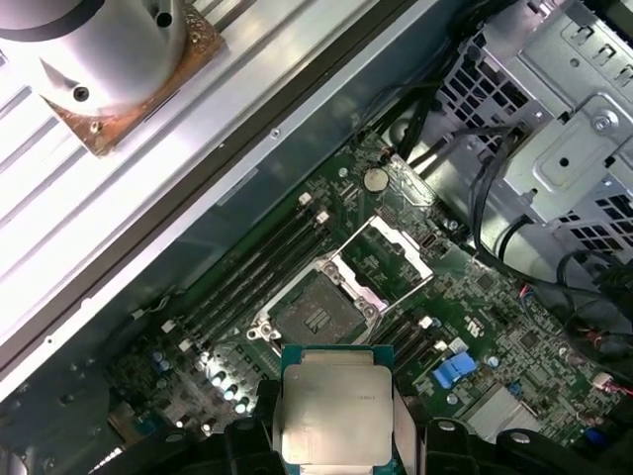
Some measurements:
(1) Looking at this photo, is point column 312, row 377 or the circuit board at column 495, row 317 farther from where the picture was taken?
Solution: circuit board at column 495, row 317
(2) Looking at this photo, is the chip at column 335, row 410 or the blue connector at column 454, row 369 farther from where the picture was taken?
Solution: blue connector
(3) Looking at this photo, is point column 28, row 437 or point column 229, row 363 farther from where the picture was taken?
Solution: point column 229, row 363
(4) Looking at this photo, is point column 434, row 357 or point column 231, row 15 farther from where the picture was taken?
Solution: point column 231, row 15
(5) From this vantage point, how far off is point column 292, row 45? Report lengths in mm.
Solution: 360
(6) From where this photo was taken, how far away is point column 177, row 369? Report lengths in mm.
Solution: 319
